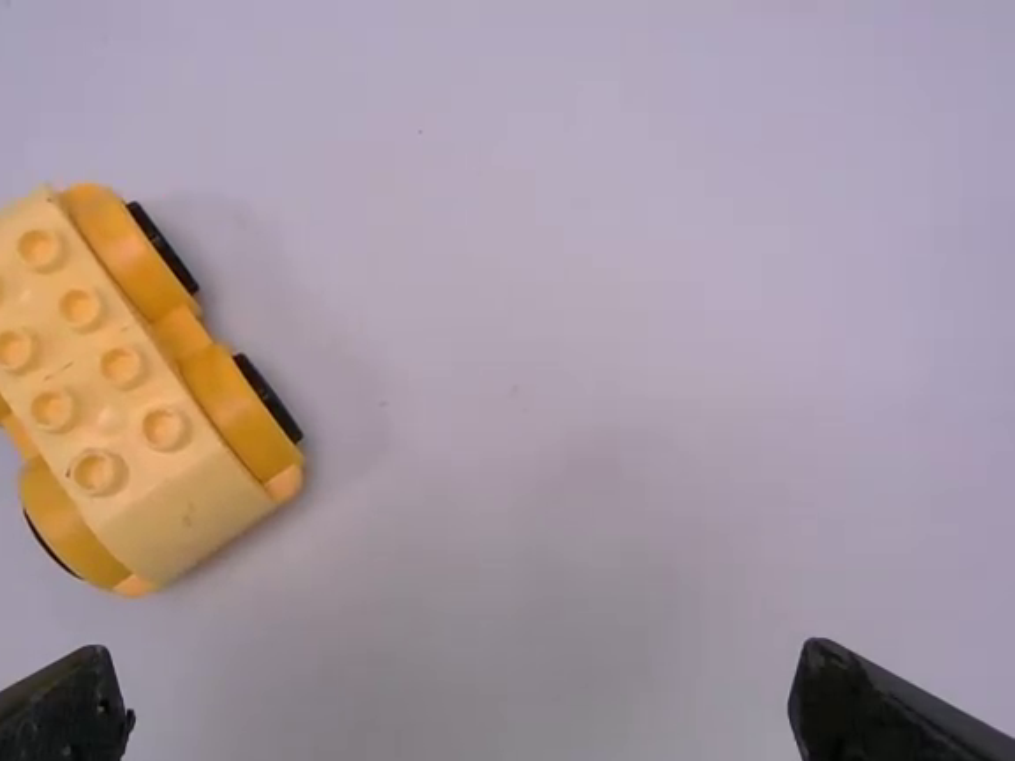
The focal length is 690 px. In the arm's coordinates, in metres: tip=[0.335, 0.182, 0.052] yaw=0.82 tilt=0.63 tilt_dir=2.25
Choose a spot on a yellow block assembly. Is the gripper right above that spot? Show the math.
Yellow block assembly: pixel (53, 316)
Spot straight below the gripper: (424, 621)
Offset right in the image ≈ -0.080 m
Offset up in the image ≈ 0.067 m
Image right, in the arm's axes = (cos(yaw), sin(yaw)) = (cos(0.82), sin(0.82)) = (0.682, 0.731)
Image up, in the arm's axes = (-sin(yaw), cos(yaw)) = (-0.731, 0.682)
Move = offset right × image right + offset up × image up = -0.080 × (0.682, 0.731) + 0.067 × (-0.731, 0.682) = (-0.104, -0.013) m
New position = tip + move = (0.335, 0.182) + (-0.104, -0.013) = (0.231, 0.169) m
Distance to move = √((-0.104)² + (-0.013)²) = 0.105 m
Lined up (within 0.02 m)? 0.105 ≥ 0.02, so no
